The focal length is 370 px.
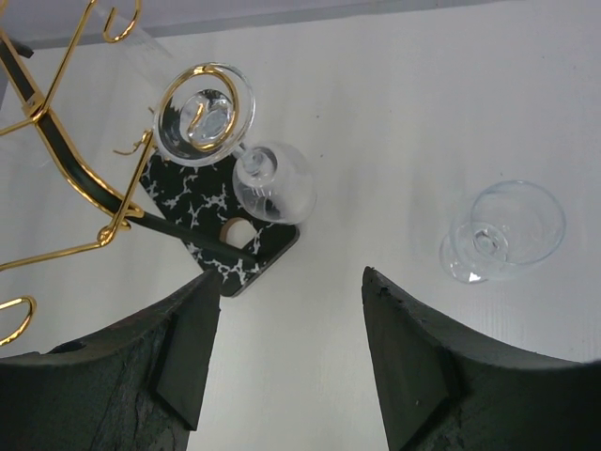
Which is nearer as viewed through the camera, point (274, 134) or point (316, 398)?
point (316, 398)

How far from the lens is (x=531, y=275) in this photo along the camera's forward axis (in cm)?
42.1

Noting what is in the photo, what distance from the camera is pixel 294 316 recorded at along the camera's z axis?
19.10 inches

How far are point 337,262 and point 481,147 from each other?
9.24 inches

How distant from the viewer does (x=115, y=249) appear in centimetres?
58.3

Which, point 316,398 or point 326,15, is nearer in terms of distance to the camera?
point 316,398

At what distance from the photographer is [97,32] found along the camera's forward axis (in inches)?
27.59

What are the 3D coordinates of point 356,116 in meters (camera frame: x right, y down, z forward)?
(0.079, -0.157, 0.519)

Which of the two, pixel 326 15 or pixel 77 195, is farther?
pixel 77 195

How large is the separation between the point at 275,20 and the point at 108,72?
0.326m

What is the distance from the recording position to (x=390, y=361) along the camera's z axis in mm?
106

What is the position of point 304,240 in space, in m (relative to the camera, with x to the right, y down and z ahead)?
(0.006, 0.016, 0.503)

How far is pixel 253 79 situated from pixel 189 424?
0.558 metres

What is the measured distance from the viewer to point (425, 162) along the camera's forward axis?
48.0 cm

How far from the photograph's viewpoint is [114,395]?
0.202 ft

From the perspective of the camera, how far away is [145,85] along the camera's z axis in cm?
63.8

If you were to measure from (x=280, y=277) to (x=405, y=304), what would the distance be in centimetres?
40.4
